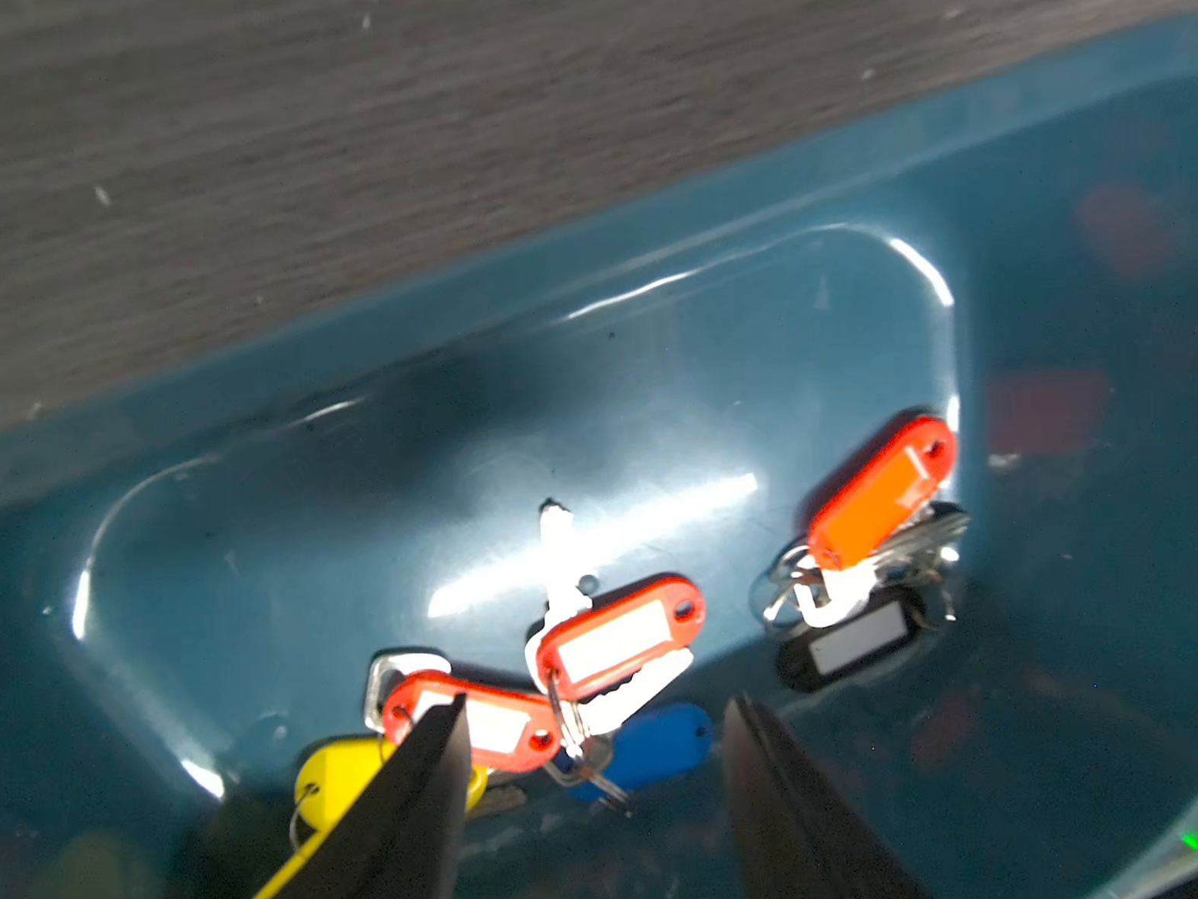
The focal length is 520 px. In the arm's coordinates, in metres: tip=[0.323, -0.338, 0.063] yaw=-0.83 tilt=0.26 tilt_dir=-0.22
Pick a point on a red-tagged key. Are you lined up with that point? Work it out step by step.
Red-tagged key: pixel (607, 641)
Where the gripper would land: (548, 609)
Error right in the image ≈ 0.015 m
Error up in the image ≈ -0.009 m
Image right, in the arm's axes = (cos(yaw), sin(yaw)) = (cos(-0.83), sin(-0.83)) = (0.675, -0.738)
Image up, in the arm's axes = (-sin(yaw), cos(yaw)) = (0.738, 0.675)
Move = error right × image right + error up × image up = 0.015 × (0.675, -0.738) + (-0.009) × (0.738, 0.675) = (0.003, -0.017) m
Goal = tip + move = (0.323, -0.338) + (0.003, -0.017) = (0.326, -0.355) m
Length of the move = √(0.003² + (-0.017)²) = 0.017 m
Lined up (within 0.02 m)? 0.017 < 0.02, so yes
